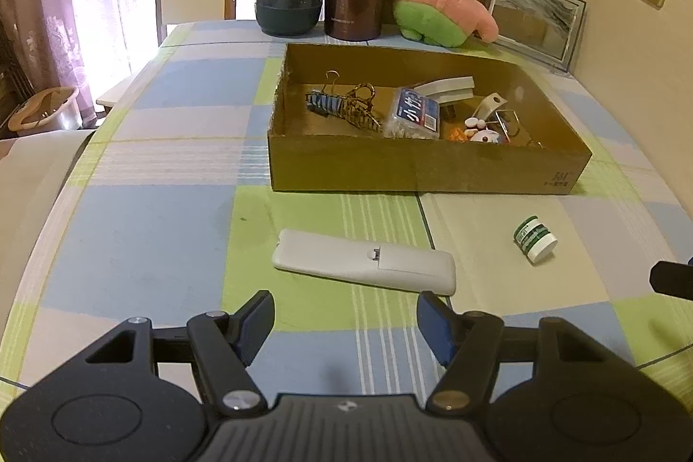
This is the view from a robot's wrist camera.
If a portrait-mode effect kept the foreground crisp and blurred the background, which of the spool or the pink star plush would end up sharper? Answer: The spool
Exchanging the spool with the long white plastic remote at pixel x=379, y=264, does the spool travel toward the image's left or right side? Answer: Left
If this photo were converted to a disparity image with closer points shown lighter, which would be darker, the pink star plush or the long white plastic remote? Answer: The pink star plush
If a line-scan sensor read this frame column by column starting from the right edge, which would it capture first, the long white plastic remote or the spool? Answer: The spool
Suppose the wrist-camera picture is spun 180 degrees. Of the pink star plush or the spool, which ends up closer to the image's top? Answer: The spool
